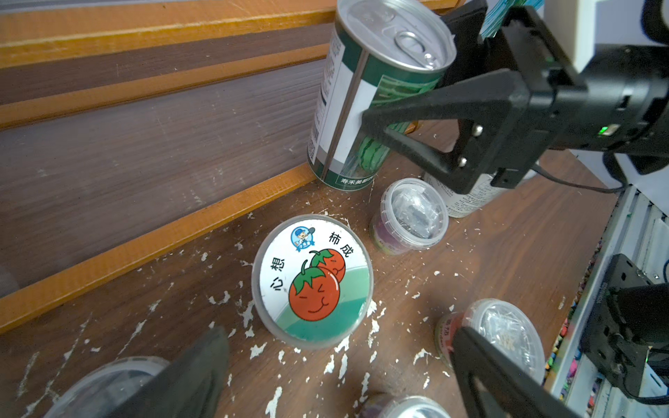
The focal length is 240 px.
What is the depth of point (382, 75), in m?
0.13
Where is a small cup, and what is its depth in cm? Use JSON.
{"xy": [409, 221], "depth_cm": 23.0}
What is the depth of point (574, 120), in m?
0.13
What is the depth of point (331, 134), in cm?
17.6
